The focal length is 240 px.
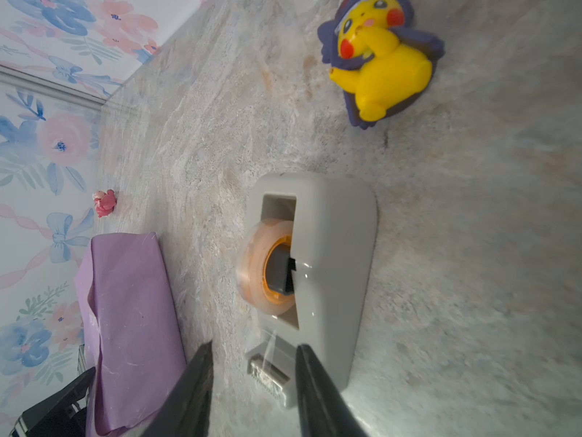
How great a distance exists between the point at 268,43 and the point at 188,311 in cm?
26.9

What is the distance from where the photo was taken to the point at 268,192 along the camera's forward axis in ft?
0.424

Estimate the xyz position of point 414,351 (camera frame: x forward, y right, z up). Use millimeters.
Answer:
(131, 59, -61)

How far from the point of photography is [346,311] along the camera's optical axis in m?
0.134

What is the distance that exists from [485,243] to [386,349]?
67 mm

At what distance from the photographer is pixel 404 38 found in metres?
0.113

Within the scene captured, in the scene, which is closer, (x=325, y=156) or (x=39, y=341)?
(x=325, y=156)

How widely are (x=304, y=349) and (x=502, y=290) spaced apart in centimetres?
8.6

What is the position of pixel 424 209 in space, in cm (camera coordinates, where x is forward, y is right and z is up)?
(13.1, 6.4, 0.4)

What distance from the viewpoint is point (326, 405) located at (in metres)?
0.066

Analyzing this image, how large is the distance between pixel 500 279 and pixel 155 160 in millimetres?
399

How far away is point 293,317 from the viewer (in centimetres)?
13.8

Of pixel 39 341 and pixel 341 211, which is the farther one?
pixel 39 341

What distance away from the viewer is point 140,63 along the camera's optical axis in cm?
45.6

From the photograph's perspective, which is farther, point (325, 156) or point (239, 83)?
point (239, 83)

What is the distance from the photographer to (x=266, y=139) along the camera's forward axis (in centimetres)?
20.3

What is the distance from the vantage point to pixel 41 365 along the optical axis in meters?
0.631

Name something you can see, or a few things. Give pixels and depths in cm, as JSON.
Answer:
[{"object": "yellow toy", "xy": [377, 64], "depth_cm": 11.6}, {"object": "tape dispenser", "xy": [332, 265], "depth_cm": 12.0}]
